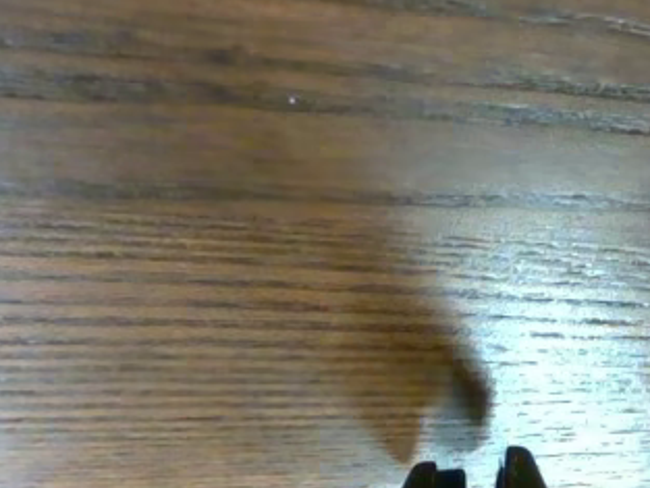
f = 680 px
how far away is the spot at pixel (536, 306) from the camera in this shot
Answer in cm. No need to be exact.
About 9 centimeters
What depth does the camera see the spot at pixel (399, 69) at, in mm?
About 68 millimeters
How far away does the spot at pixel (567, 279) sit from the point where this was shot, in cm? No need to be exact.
About 8 centimeters
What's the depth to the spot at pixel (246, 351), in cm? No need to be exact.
About 8 centimeters
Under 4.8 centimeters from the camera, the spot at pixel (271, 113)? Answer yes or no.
No
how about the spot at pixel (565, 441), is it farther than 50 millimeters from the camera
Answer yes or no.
Yes
